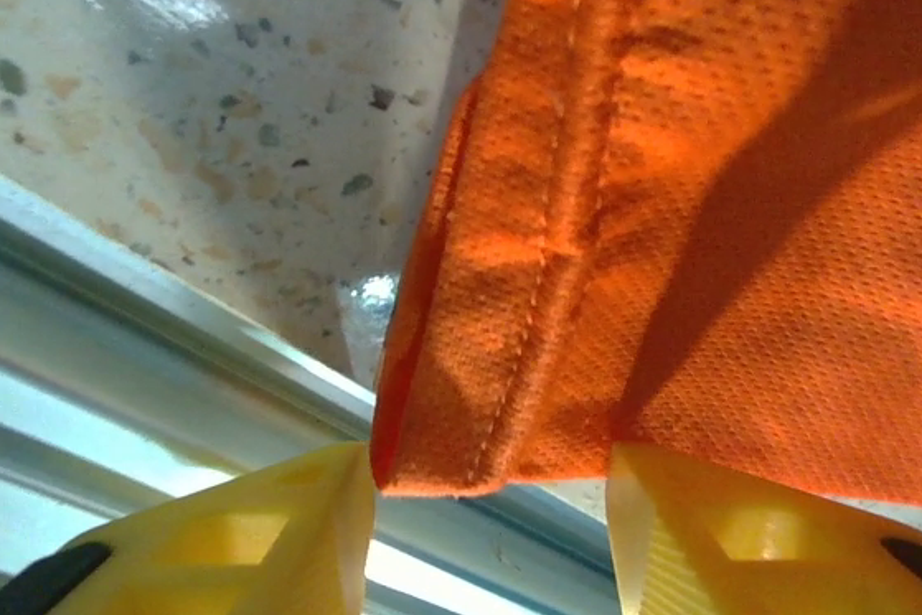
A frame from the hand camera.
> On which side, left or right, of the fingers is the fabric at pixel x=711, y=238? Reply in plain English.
To line up with the fabric at pixel x=711, y=238, the gripper must shift right.
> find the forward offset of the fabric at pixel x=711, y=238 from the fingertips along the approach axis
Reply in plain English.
The forward distance from the fingertips along the approach axis to the fabric at pixel x=711, y=238 is 0.2in.
